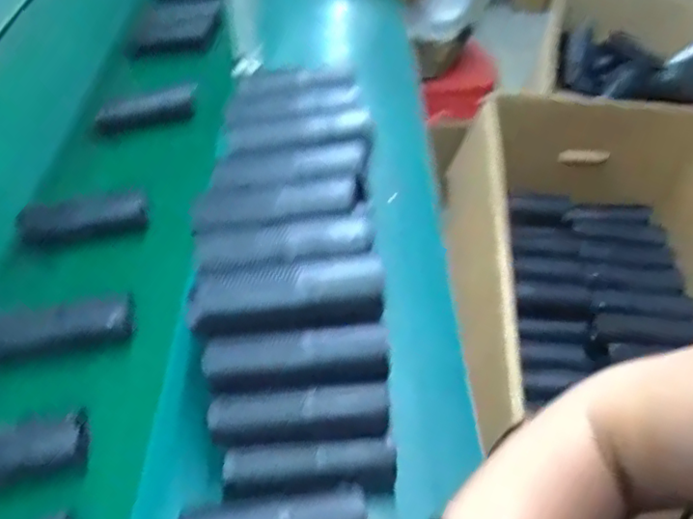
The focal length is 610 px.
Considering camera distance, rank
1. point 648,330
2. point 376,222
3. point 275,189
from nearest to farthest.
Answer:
point 275,189 → point 376,222 → point 648,330

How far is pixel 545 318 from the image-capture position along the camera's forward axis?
1.02m

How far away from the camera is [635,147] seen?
1.22m

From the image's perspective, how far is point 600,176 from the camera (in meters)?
1.26

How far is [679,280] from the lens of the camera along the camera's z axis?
1.04m

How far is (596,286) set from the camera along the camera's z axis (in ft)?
3.47

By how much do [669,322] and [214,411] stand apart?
0.77m

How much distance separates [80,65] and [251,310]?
1307 millimetres

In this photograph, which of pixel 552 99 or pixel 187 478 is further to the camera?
pixel 552 99

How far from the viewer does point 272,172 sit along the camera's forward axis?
2.085ft

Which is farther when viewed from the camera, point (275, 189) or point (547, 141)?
point (547, 141)

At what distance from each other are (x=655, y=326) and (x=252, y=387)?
2.376 feet

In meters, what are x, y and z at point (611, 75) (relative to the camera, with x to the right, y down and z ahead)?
(0.689, -0.478, 1.588)

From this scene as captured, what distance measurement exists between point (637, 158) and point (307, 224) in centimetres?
92.8

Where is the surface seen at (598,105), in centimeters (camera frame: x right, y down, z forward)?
(44.9, -27.4, 108.5)

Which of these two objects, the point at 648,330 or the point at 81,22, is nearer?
the point at 648,330

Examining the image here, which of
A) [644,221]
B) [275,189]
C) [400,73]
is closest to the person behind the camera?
[275,189]

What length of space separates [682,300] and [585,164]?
1.072ft

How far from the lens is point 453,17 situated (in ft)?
5.88

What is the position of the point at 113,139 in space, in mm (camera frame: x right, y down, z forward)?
(-422, -217, 1105)

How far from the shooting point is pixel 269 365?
0.55 meters

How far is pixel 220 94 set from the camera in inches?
48.28

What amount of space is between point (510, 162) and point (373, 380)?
0.80 metres
